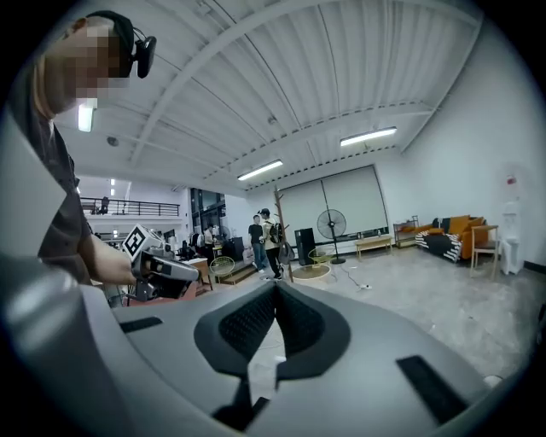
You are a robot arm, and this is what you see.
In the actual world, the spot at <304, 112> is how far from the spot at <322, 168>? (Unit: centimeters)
241 centimeters

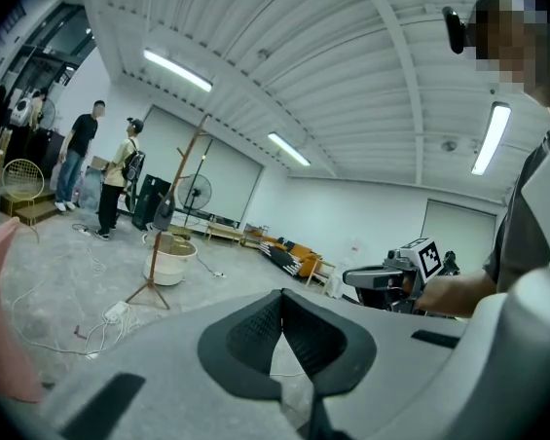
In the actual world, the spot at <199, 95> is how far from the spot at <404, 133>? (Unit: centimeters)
381 centimeters

